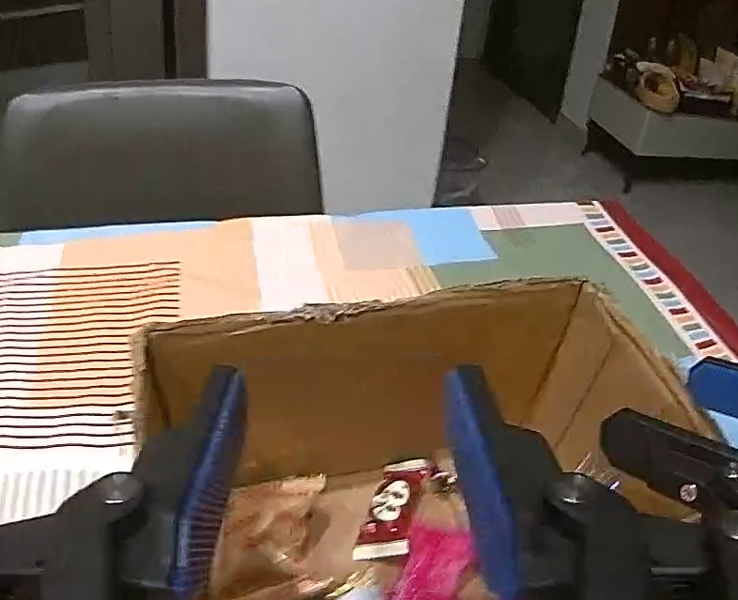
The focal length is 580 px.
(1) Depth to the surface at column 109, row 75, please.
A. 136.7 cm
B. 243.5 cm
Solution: A
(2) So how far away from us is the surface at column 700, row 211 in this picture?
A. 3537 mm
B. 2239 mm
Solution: B
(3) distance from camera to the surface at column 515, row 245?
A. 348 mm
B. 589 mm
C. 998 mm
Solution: B
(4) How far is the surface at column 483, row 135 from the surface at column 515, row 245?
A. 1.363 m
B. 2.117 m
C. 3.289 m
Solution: B
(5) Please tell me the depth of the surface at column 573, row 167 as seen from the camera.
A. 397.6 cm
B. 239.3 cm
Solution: B
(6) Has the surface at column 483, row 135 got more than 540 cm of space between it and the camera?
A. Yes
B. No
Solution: B
